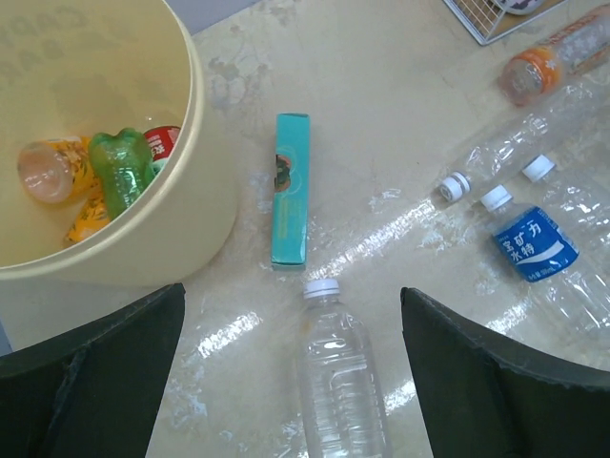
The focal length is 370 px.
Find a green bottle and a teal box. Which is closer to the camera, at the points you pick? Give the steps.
Green bottle: at (119, 157), depth ≈ 36.8 cm
Teal box: at (291, 200), depth ≈ 43.1 cm
Compare the depths: 36.8 < 43.1
Closer: green bottle
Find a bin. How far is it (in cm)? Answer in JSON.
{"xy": [90, 67], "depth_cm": 37.1}
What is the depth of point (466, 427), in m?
0.087
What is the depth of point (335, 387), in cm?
35.7
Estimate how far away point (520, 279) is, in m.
0.460
